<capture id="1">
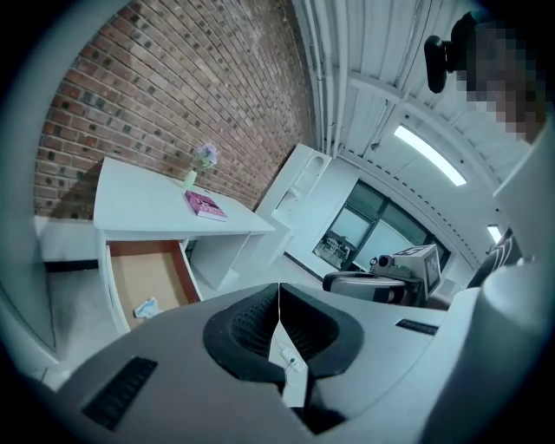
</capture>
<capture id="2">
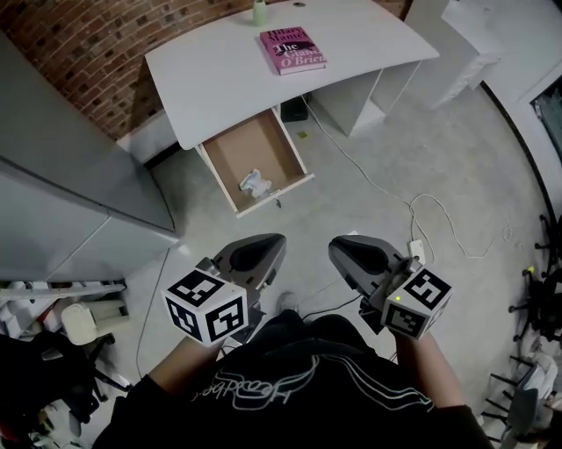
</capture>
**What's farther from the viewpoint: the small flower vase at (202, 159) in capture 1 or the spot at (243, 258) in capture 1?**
The spot at (243, 258) in capture 1.

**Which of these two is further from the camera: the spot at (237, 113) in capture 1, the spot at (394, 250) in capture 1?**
The spot at (394, 250) in capture 1.

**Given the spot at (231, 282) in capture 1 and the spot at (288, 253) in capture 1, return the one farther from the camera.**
The spot at (288, 253) in capture 1.

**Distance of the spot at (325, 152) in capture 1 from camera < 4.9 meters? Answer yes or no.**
Yes.

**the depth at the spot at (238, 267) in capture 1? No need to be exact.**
Approx. 1.4 meters.

